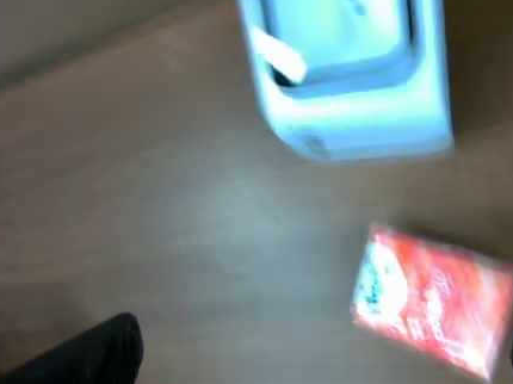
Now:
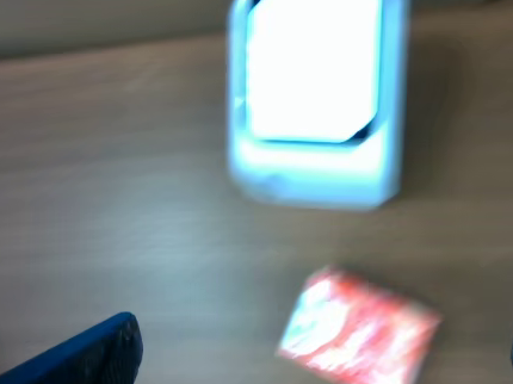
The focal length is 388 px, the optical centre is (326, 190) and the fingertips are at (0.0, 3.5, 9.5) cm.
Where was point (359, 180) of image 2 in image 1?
[415, 118]
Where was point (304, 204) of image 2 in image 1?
[361, 157]
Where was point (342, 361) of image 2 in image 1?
[423, 330]
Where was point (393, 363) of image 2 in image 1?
[478, 328]
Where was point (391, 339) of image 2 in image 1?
[469, 301]
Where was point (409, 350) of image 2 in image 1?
[492, 312]
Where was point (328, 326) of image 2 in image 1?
[395, 292]
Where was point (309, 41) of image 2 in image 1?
out of view
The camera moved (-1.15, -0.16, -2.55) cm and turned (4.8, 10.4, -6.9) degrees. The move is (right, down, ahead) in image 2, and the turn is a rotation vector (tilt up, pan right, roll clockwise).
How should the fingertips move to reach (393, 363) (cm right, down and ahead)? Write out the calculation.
Match in image 1: (478, 328)
Lens distortion: small
Without the rotation = (478, 328) rotated by (-4.8, -10.4, 6.9) degrees = (386, 371)
Disparity in y = 371 - 363 = 8 px, too small to triangulate
Estimated depth ≈ 21.9 cm
Right of the camera = (x - centre x) × depth / focal length = (393 - 326) × 21.9 / 388 = 3.8 cm
Down from the camera = (y - centre y) × depth / focal length = (363 - 190) × 21.9 / 388 = 9.8 cm
From the fingertips = (right, down, depth) - fingertips = (3.8, 9.8, 21.9) - (0.0, 3.5, 9.5) = (3.8, 6.3, 12.4) cm
Between the fingers? no
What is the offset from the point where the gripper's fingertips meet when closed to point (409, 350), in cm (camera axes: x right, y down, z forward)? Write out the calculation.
Match in image 1: (492, 312)
Lens distortion: small
Without the rotation = (492, 312) rotated by (-4.8, -10.4, 6.9) degrees = (401, 356)
Disparity in x = 401 - 409 = -8 px, too small to triangulate
Estimated depth ≈ 21.8 cm
Right of the camera = (x - centre x) × depth / focal length = (409 - 326) × 21.8 / 388 = 4.7 cm
Down from the camera = (y - centre y) × depth / focal length = (350 - 190) × 21.8 / 388 = 9.0 cm
From the fingertips = (right, down, depth) - fingertips = (4.7, 9.0, 21.8) - (0.0, 3.5, 9.5) = (4.7, 5.5, 12.3) cm
Between the fingers? no
